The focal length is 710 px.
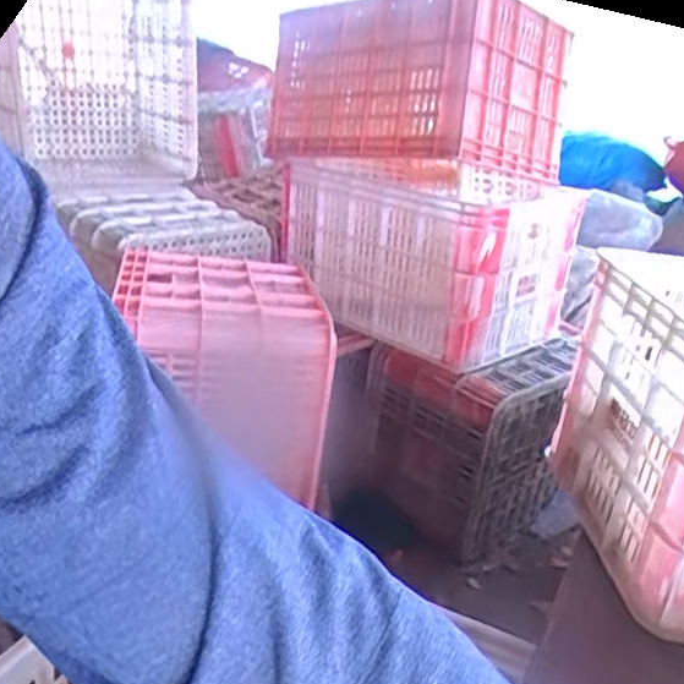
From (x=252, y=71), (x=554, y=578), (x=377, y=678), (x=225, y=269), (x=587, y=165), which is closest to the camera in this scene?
(x=377, y=678)

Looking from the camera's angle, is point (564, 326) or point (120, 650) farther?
point (564, 326)

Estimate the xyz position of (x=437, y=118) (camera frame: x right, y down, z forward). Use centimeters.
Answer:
(15.1, -35.5, 112.3)

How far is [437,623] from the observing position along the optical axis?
28.8 centimetres

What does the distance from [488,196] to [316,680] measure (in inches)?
41.59

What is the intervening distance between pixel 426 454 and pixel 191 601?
3.547ft

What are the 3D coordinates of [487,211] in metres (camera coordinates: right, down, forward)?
(0.235, -0.211, 1.140)

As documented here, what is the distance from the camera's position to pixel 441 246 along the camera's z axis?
1157 mm

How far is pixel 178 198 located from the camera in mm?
1533

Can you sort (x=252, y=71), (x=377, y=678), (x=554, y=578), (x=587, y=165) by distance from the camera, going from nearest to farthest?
(x=377, y=678) < (x=554, y=578) < (x=587, y=165) < (x=252, y=71)

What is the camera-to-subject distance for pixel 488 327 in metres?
1.237

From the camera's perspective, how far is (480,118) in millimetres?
1147

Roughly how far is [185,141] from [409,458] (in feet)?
2.793

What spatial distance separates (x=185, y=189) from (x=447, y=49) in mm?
685

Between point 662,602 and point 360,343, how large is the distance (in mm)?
790

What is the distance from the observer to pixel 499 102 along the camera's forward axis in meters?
1.140

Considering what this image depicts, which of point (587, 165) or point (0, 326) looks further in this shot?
point (587, 165)

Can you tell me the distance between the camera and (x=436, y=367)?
1.238m

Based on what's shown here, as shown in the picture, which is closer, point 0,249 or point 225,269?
point 0,249

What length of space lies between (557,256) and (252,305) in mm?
615

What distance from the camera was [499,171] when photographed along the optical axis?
1211mm

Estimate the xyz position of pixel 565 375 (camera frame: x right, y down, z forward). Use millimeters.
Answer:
(410, 60, 1284)

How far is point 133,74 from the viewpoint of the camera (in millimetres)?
1676
